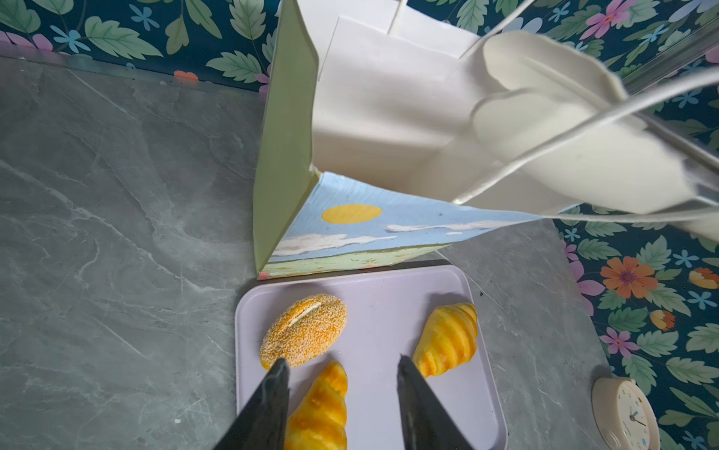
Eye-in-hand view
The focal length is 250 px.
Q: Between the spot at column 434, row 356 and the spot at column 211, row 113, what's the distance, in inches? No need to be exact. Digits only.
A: 18
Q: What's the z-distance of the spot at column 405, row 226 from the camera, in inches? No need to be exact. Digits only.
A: 6
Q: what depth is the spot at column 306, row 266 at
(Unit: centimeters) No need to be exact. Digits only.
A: 28
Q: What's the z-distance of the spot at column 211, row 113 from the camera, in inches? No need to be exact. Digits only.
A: 15
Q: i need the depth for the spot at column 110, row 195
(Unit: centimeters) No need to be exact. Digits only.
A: 29
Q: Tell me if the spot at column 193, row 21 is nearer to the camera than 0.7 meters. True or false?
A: True.
